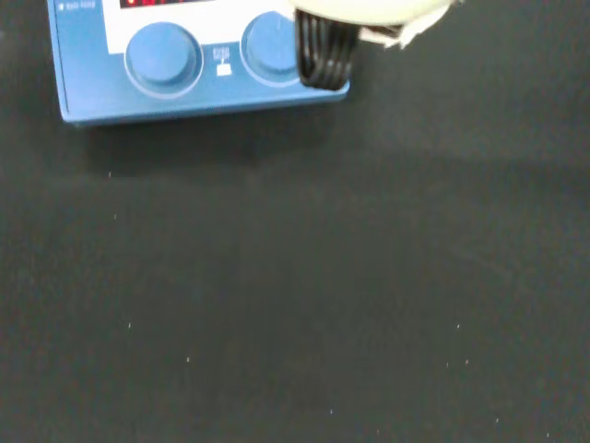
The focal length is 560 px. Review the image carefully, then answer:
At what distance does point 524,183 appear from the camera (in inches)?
13.78

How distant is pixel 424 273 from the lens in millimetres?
328

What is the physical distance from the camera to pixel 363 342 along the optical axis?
313 mm

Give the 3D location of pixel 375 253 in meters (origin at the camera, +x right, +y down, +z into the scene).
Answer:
(0.046, 0.018, 0.331)

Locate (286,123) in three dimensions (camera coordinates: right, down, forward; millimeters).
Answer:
(-7, -63, 358)

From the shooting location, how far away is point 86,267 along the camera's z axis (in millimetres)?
321

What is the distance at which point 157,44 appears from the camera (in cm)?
31.3

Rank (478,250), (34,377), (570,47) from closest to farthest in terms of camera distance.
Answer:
(34,377) → (478,250) → (570,47)

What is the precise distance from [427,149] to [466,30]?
0.097 m

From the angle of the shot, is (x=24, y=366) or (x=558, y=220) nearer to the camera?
(x=24, y=366)

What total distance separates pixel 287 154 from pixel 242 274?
8.1cm

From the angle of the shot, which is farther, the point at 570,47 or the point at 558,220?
the point at 570,47

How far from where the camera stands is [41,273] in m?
0.319

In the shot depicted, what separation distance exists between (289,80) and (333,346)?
0.498ft

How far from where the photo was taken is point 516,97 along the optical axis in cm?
37.0

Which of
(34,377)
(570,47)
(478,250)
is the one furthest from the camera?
(570,47)

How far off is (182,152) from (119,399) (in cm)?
14.6

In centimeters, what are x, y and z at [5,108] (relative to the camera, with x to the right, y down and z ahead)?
(-18.1, -7.1, 35.4)

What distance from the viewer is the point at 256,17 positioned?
0.320 meters

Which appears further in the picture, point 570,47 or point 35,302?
point 570,47

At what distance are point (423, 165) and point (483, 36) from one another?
108 mm

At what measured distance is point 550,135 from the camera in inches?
14.24

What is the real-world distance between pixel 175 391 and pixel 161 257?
7.5 cm
